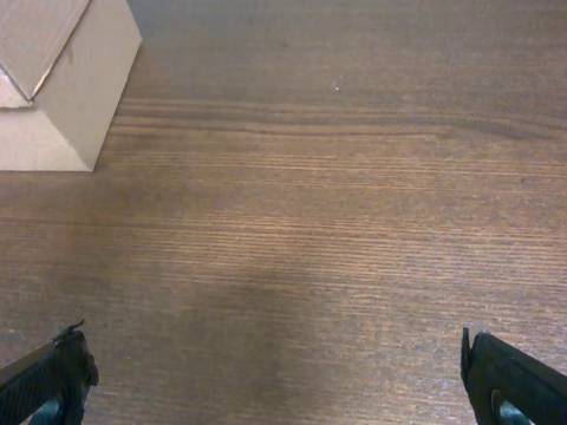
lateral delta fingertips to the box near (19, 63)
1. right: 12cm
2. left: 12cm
2
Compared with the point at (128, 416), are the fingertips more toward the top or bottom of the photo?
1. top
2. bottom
1
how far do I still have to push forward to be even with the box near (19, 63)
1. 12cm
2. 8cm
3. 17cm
1
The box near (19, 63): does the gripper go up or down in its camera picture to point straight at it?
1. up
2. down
1
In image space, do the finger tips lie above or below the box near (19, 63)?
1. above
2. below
2
